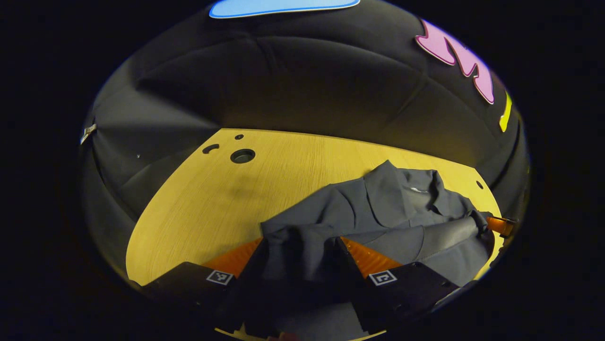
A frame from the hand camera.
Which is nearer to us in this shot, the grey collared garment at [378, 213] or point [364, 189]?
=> the grey collared garment at [378, 213]
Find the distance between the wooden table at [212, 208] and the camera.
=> 19.7 centimetres
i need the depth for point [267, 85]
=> 25.5 centimetres
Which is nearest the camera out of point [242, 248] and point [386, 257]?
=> point [386, 257]
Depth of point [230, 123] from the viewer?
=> 36.5 centimetres
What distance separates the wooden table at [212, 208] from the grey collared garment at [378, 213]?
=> 25.3 centimetres
